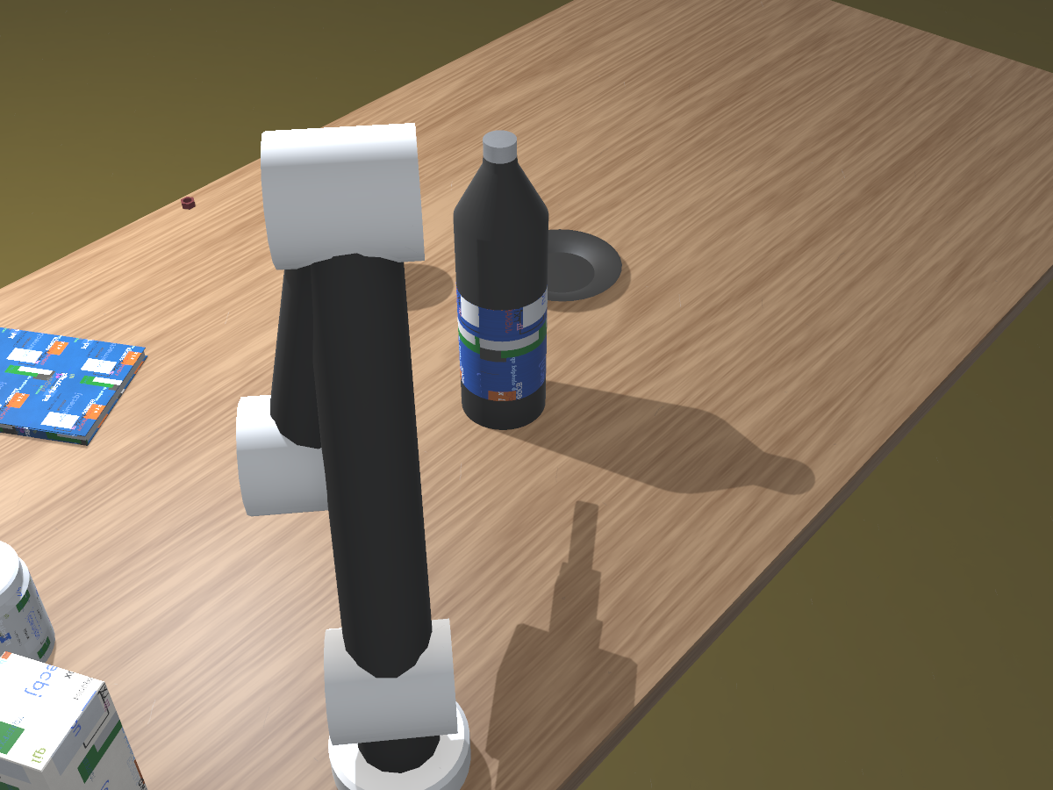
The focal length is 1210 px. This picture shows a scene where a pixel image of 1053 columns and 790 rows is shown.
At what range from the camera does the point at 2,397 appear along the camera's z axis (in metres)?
1.254

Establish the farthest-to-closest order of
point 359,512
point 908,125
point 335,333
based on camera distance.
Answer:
1. point 908,125
2. point 359,512
3. point 335,333

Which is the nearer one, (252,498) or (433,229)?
(252,498)

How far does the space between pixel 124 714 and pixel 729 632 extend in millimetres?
1236

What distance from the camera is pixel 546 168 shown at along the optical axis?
1.608 metres

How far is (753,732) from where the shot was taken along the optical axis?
1.880 metres

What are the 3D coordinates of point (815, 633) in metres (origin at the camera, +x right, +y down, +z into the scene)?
(0.482, 0.397, 2.020)

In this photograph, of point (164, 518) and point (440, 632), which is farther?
point (164, 518)

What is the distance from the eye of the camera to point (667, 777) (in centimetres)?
182.3

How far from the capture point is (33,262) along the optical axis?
2790mm

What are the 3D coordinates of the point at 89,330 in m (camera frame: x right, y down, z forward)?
(-0.488, -0.072, 1.355)

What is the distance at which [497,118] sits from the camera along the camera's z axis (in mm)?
1708

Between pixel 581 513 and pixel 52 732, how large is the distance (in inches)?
21.17

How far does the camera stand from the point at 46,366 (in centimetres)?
129.0

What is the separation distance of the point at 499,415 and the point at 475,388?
0.127 ft

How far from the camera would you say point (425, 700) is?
0.848 meters

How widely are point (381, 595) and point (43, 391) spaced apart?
615 mm
